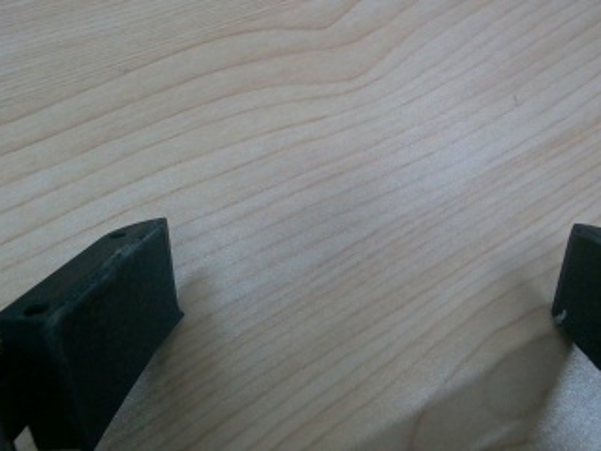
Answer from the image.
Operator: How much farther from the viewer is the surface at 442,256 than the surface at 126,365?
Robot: 30 mm
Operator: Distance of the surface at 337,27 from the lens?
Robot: 138 mm
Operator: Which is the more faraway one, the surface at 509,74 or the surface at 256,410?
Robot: The surface at 509,74
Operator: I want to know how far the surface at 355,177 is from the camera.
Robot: 113 mm
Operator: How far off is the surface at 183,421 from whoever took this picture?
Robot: 89 mm
